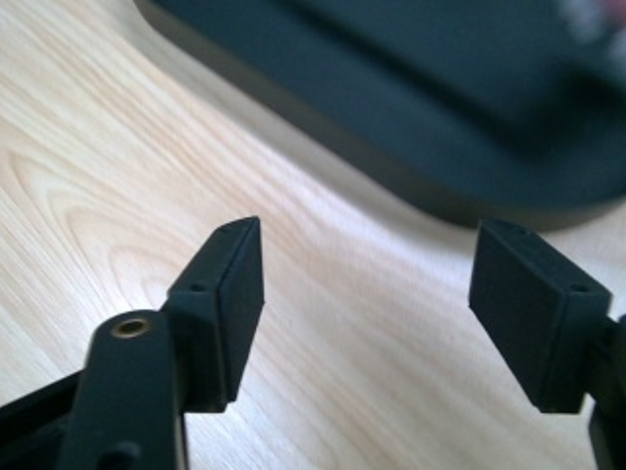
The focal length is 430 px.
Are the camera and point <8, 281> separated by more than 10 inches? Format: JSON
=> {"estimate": false}
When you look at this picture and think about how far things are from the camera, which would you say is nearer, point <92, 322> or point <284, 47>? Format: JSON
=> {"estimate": "point <92, 322>"}
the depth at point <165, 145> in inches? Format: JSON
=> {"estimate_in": 7.8}
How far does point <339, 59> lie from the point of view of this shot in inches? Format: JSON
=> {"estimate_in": 7.9}
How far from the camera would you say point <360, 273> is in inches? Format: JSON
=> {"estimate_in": 6.6}
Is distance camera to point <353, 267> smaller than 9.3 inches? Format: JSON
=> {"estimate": true}
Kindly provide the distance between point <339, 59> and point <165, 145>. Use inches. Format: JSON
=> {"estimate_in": 3.6}
